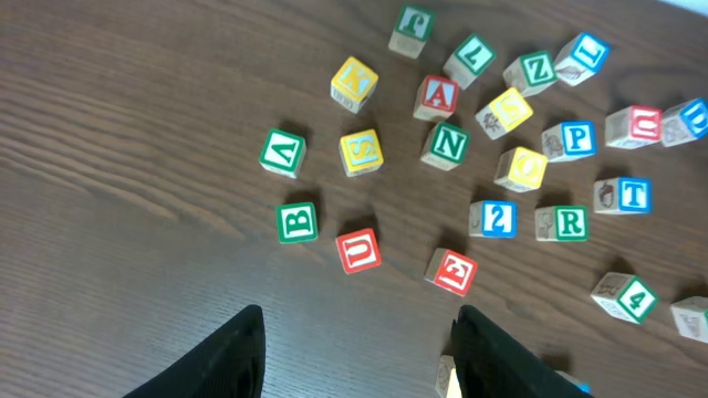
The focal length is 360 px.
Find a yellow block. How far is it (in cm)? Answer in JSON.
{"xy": [510, 106], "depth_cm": 31.1}
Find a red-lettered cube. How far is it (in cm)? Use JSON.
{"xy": [357, 247], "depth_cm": 28.8}
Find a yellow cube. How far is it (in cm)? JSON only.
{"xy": [355, 81], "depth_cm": 30.2}
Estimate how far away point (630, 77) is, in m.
0.357
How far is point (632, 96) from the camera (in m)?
0.356
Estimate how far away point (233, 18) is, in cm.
32.9
